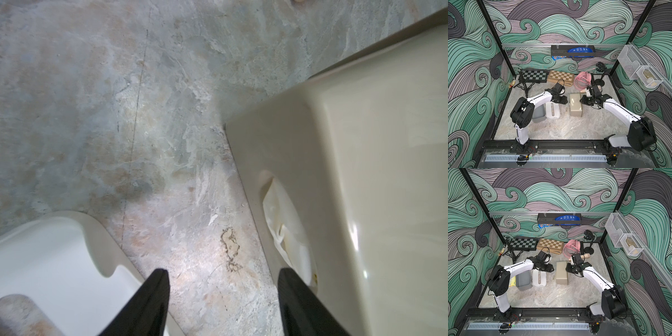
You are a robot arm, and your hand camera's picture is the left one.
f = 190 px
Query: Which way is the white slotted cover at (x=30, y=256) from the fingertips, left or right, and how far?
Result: The side-to-side move that centers the gripper on the white slotted cover at (x=30, y=256) is 12.3 cm left.
